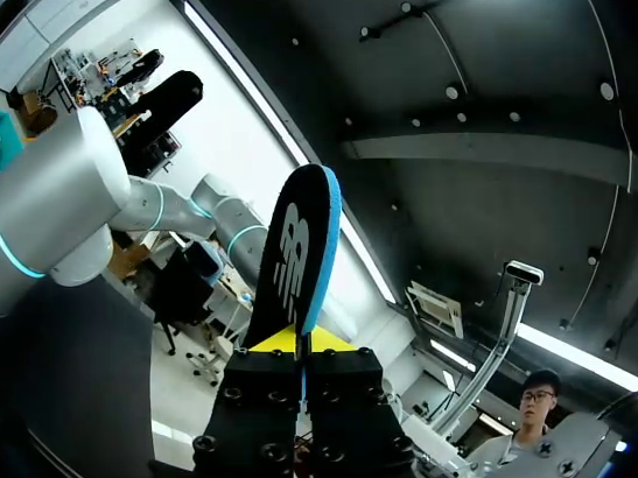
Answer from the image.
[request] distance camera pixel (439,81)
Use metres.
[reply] approx. 1.689 m
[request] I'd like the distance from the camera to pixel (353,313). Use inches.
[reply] approx. 174.7 in
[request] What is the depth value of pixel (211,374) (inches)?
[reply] approx. 79.0 in
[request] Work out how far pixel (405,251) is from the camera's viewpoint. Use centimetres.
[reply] approx. 414.6 cm
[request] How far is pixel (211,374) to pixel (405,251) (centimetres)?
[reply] approx. 352.2 cm
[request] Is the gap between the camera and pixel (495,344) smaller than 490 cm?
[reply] yes
